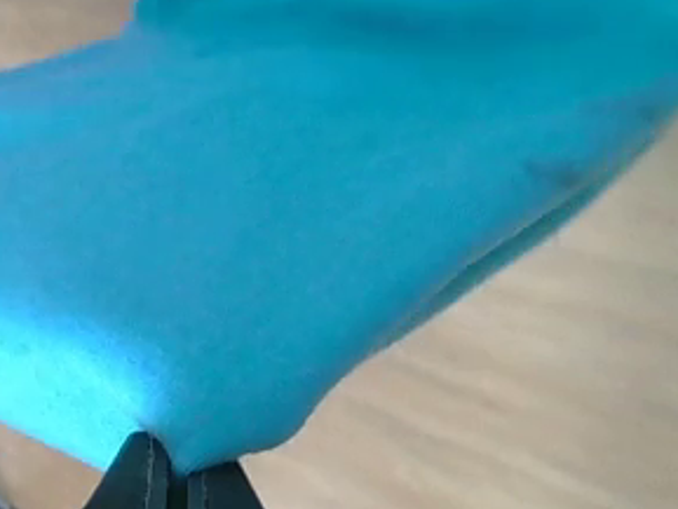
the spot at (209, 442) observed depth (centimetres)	13.1
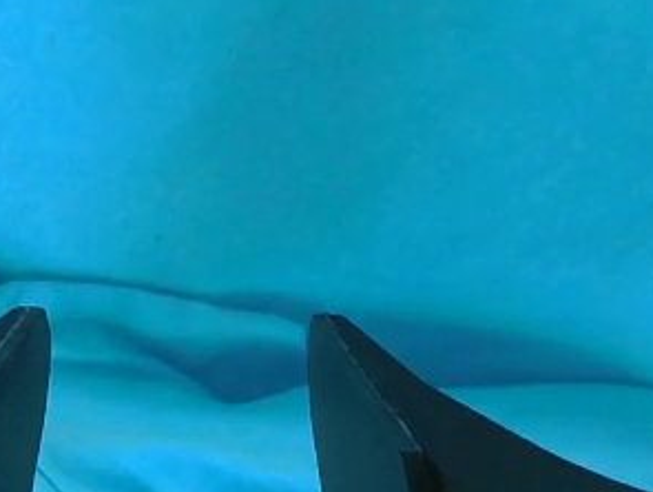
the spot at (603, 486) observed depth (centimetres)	8.1
